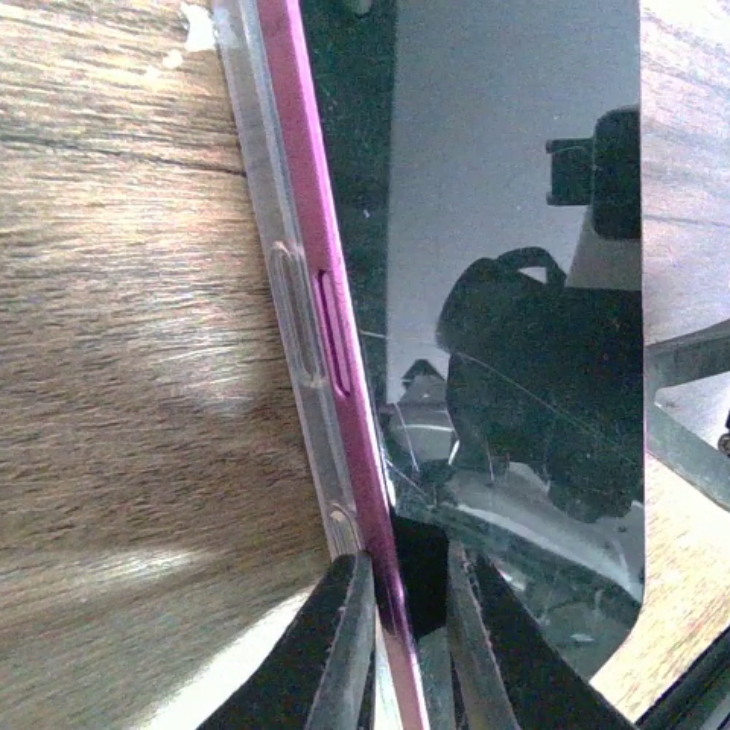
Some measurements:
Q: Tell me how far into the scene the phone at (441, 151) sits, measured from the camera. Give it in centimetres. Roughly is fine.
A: Approximately 8 cm.
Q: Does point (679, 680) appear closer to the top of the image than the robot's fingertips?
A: No.
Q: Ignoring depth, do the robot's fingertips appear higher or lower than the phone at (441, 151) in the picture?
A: Lower.
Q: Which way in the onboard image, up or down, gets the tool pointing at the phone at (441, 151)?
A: Up.
